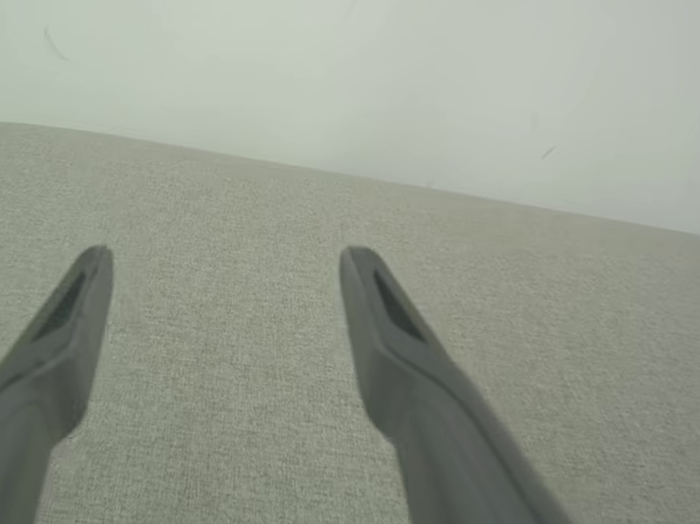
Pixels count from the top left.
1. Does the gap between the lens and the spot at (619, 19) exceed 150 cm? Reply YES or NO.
NO
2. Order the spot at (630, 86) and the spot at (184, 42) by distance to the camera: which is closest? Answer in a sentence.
That's the spot at (184, 42).
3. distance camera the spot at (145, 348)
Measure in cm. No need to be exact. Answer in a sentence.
It's about 28 cm away.
